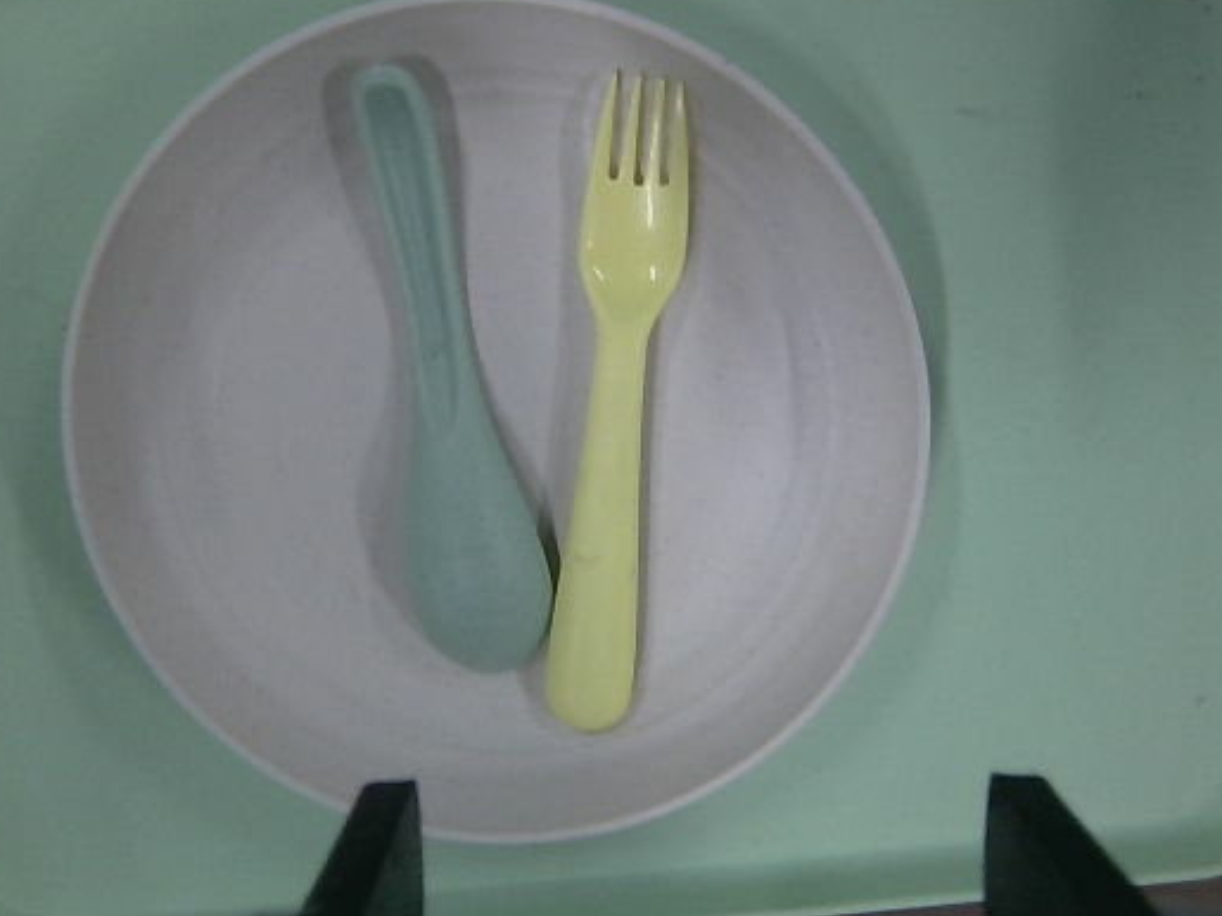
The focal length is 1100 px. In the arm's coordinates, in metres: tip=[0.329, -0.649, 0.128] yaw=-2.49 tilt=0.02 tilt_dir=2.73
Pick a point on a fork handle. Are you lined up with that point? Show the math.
Fork handle: at (594, 630)
Spot straight below the gripper: (663, 594)
Gap right in the image ≈ -0.017 m
Gap up in the image ≈ -0.006 m
Image right, in the arm's axes = (cos(yaw), sin(yaw)) = (cos(-2.49), sin(-2.49)) = (-0.795, -0.606)
Image up, in the arm's axes = (-sin(yaw), cos(yaw)) = (0.606, -0.795)
Move = gap right × image right + gap up × image up = -0.017 × (-0.795, -0.606) + (-0.006) × (0.606, -0.795) = (0.010, 0.015) m
Goal = tip + move = (0.329, -0.649) + (0.010, 0.015) = (0.339, -0.634) m
Distance to move = √(0.010² + 0.015²) = 0.018 m
Lined up (within 0.02 m)? 0.018 < 0.02, so yes
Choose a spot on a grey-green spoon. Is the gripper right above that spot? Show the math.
Grey-green spoon: at (478, 565)
Spot straight below the gripper: (663, 594)
Gap right in the image ≈ -0.046 m
Gap up in the image ≈ 0.010 m
Image right, in the arm's axes = (cos(yaw), sin(yaw)) = (cos(-2.49), sin(-2.49)) = (-0.795, -0.606)
Image up, in the arm's axes = (-sin(yaw), cos(yaw)) = (0.606, -0.795)
Move = gap right × image right + gap up × image up = -0.046 × (-0.795, -0.606) + 0.010 × (0.606, -0.795) = (0.043, 0.020) m
Goal = tip + move = (0.329, -0.649) + (0.043, 0.020) = (0.372, -0.629) m
Distance to move = √(0.043² + 0.020²) = 0.047 m
Lined up (within 0.02 m)? 0.047 ≥ 0.02, so no
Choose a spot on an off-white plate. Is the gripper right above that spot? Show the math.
Off-white plate: at (236, 373)
Spot straight below the gripper: (663, 594)
Gap right in the image ≈ -0.103 m
Gap up in the image ≈ 0.060 m
Image right, in the arm's axes = (cos(yaw), sin(yaw)) = (cos(-2.49), sin(-2.49)) = (-0.795, -0.606)
Image up, in the arm's axes = (-sin(yaw), cos(yaw)) = (0.606, -0.795)
Move = gap right × image right + gap up × image up = -0.103 × (-0.795, -0.606) + 0.060 × (0.606, -0.795) = (0.118, 0.015) m
Goal = tip + move = (0.329, -0.649) + (0.118, 0.015) = (0.447, -0.634) m
Distance to move = √(0.118² + 0.015²) = 0.119 m
Lined up (within 0.02 m)? 0.119 ≥ 0.02, so no
